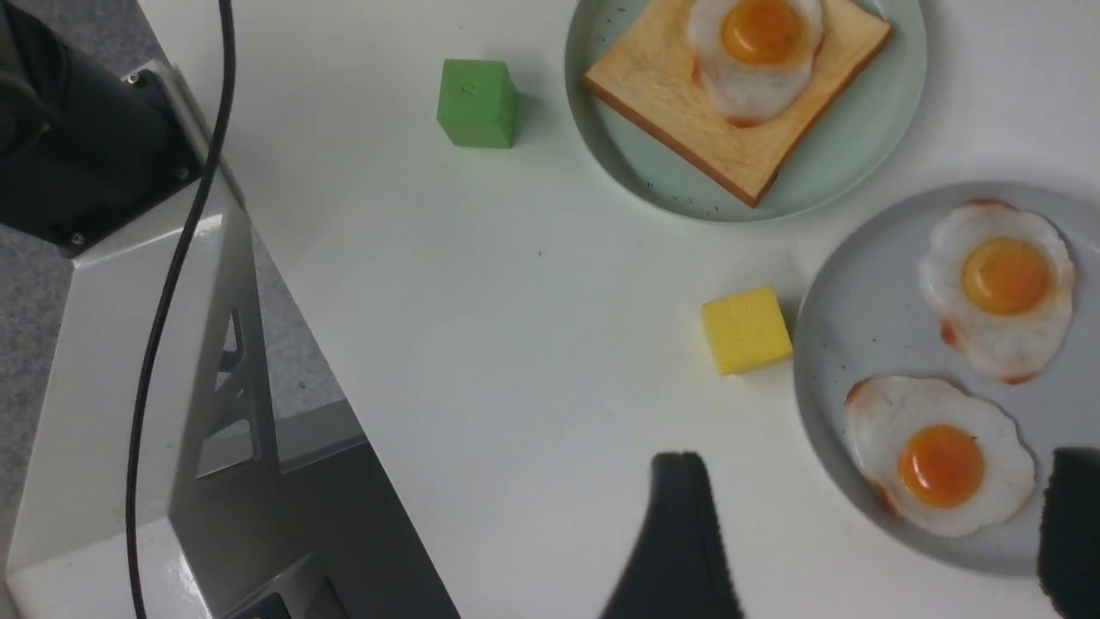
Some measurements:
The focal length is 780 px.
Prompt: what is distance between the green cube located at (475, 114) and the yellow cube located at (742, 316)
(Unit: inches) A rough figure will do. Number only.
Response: 7

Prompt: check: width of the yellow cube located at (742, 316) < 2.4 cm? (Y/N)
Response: N

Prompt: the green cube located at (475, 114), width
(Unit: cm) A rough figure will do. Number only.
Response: 4

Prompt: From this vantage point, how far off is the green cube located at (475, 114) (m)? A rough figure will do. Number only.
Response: 0.41

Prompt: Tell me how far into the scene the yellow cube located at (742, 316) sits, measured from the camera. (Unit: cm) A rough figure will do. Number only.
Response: 37

